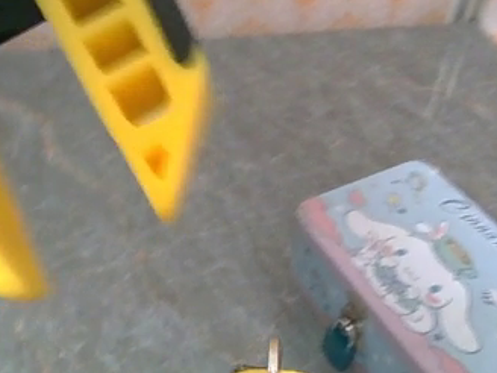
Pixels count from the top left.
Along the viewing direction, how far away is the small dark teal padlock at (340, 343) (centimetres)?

41 centimetres

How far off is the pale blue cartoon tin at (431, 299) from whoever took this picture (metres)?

0.38 metres

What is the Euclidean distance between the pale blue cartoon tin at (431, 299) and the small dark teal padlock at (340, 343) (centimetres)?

7 centimetres

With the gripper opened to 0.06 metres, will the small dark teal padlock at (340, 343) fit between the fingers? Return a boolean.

true

